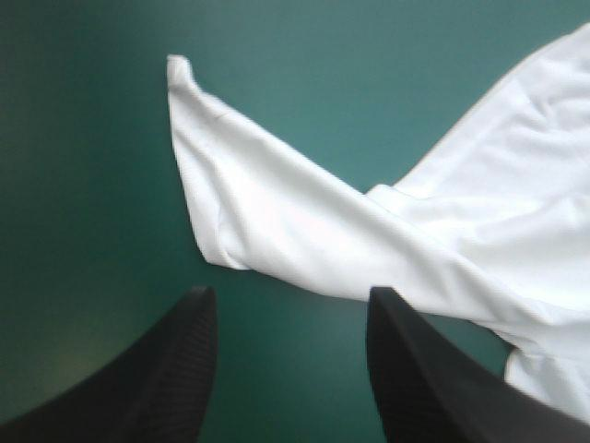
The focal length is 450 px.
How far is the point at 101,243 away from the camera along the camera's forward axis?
289 millimetres

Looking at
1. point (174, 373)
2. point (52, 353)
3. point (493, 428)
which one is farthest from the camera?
point (52, 353)

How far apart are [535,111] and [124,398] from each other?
1.071ft

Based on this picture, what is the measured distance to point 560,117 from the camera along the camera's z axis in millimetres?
318

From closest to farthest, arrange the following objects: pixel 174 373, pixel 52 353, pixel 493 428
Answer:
pixel 493 428 < pixel 174 373 < pixel 52 353

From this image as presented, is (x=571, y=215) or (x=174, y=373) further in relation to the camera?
(x=571, y=215)

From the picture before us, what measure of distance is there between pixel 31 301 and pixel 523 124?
1.123ft

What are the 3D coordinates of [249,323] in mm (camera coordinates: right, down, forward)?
(-27, 81, 296)

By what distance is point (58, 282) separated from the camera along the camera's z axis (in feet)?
0.94

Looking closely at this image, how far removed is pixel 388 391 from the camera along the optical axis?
0.10 meters

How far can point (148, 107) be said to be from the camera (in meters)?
0.29

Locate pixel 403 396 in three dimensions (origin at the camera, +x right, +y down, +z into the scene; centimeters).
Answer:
(2.2, 3.9, 8.9)

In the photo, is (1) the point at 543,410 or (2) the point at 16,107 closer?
(1) the point at 543,410

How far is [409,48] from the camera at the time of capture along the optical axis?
314 mm

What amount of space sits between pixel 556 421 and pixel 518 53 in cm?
31.6

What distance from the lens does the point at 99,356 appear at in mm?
285

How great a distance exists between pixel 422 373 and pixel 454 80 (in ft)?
0.91

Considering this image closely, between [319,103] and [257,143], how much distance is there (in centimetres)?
5.0

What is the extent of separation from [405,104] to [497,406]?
0.27 meters

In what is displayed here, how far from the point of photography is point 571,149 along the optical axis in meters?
0.32

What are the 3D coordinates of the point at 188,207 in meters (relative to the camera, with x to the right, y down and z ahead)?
(-0.066, 0.005, 0.292)

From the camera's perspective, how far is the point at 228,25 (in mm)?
302

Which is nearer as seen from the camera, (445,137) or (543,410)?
(543,410)
